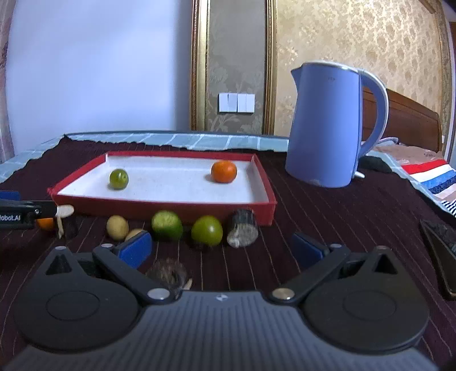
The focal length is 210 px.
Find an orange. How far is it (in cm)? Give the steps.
Location: (224, 171)
Edge pixels: (211, 170), (237, 172)
Apparent span = sqrt((237 - 211)^2 + (172 - 170)^2) = 26 px
Real span ≈ 4.4 cm
Depth = focal length * real span / apparent span = 210 * 4.4 / 26 = 35.5 cm
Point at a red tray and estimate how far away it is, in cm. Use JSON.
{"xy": [162, 205], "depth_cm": 23.8}
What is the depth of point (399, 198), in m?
0.311
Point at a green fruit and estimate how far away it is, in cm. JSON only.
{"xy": [119, 178], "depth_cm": 31.9}
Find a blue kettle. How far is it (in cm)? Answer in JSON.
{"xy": [332, 125], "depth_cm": 33.1}
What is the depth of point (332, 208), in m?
0.291
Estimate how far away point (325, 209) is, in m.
0.288
